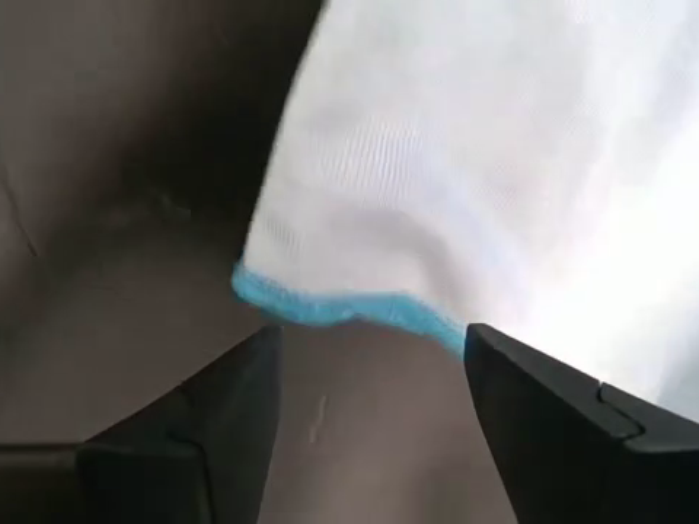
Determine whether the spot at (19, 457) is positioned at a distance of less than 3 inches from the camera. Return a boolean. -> true
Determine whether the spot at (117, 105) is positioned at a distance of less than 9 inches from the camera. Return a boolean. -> true
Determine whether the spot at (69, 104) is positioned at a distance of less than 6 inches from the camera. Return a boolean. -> true
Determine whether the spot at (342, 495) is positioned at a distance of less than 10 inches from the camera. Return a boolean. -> true
